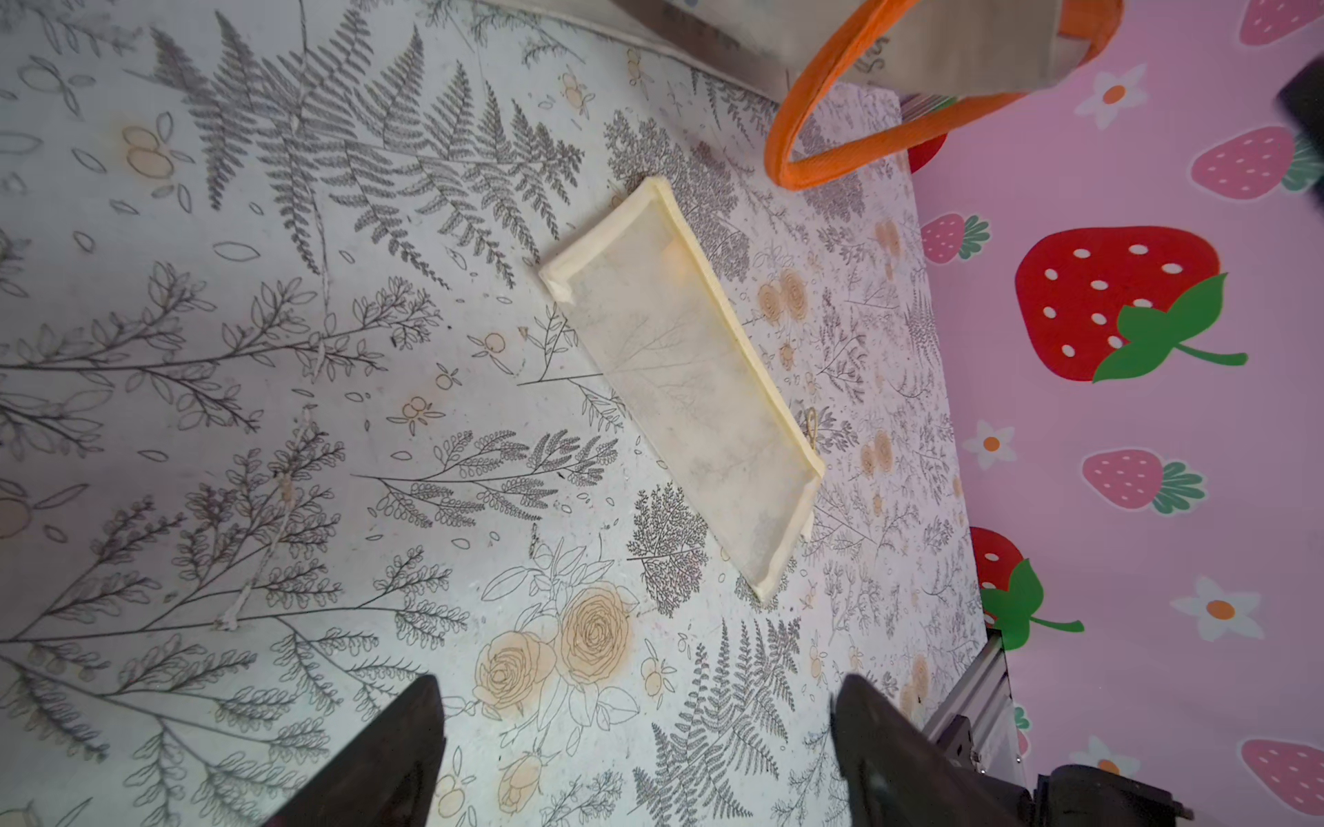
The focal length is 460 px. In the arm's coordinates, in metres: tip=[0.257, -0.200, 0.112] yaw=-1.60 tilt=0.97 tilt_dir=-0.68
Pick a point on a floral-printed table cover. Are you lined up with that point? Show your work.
Floral-printed table cover: at (310, 409)
Going straight down, the gripper lands at: (461, 631)
Offset right in the image: about -0.056 m
Offset up in the image: about 0.068 m
Image right, in the arm's axes = (cos(yaw), sin(yaw)) = (cos(-1.60), sin(-1.60)) = (-0.029, -1.000)
Image up, in the arm's axes = (-sin(yaw), cos(yaw)) = (1.000, -0.029)
Move = offset right * image right + offset up * image up = -0.056 * (-0.029, -1.000) + 0.068 * (1.000, -0.029) = (0.070, 0.054) m
Target = tip + move = (0.257, -0.200) + (0.070, 0.054) = (0.327, -0.146) m
Length of the move = sqrt(0.070^2 + 0.054^2) = 0.088 m
Lined up (within 0.02 m)? 0.088 >= 0.02, so no
